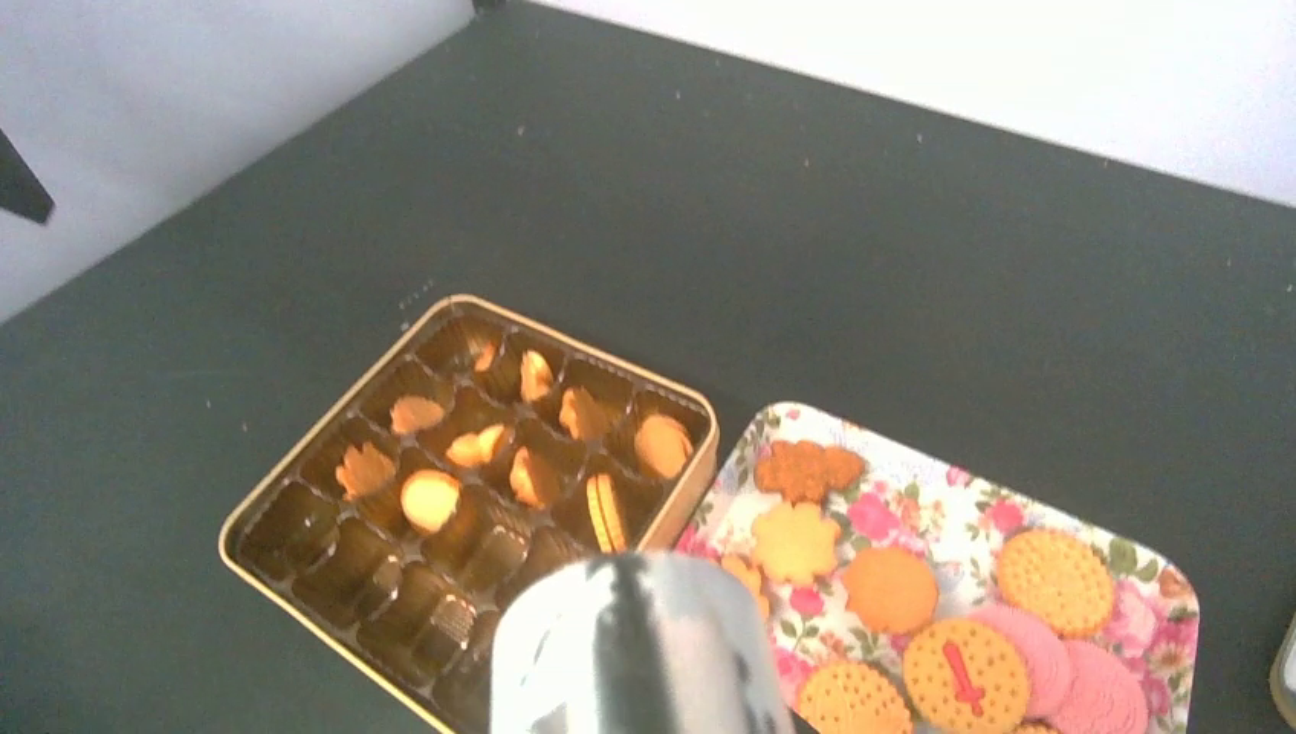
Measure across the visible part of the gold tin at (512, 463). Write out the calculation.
Physical size ≈ 18.1 cm
Endpoints: (336, 650), (614, 357)
Size in pixels = √((614 - 336)² + (650 - 357)²) = 404 px
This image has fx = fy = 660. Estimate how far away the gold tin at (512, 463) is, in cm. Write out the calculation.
Depth = focal length · physical size / size in pixels = 660 · 18.1 / 404 = 29.6 cm
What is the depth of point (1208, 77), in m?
0.436
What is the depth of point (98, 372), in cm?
45.3
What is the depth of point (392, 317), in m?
0.457
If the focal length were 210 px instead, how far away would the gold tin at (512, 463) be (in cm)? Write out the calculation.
Depth = focal length · physical size / size in pixels = 210 · 18.1 / 404 = 9.4 cm
